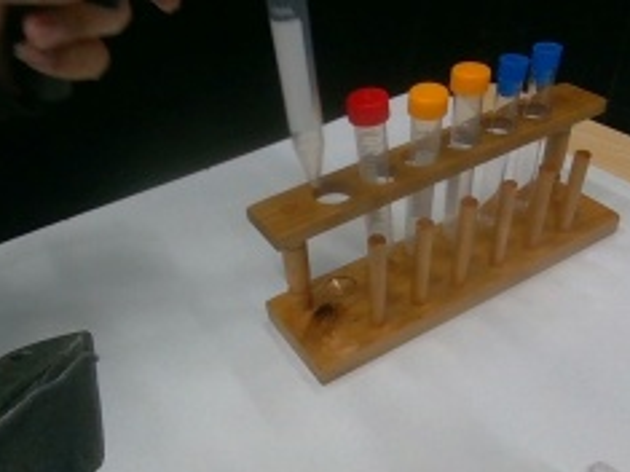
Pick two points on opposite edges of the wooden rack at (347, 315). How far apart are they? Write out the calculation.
True span ≈ 20.6 cm
Edges: (269, 301), (583, 175)
Apparent span = √((583 − 269)² + (301 − 175)²) = 338 px
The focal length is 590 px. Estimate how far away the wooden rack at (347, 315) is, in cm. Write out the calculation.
Depth = focal length × true span ÷ apparent span = 590 × 20.6 ÷ 338 = 36.0 cm
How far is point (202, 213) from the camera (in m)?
0.463
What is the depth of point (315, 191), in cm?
31.6
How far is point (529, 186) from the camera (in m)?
0.395
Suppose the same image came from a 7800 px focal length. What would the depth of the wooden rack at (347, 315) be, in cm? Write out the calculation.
Depth = focal length × true span ÷ apparent span = 7800 × 20.6 ÷ 338 = 475.4 cm
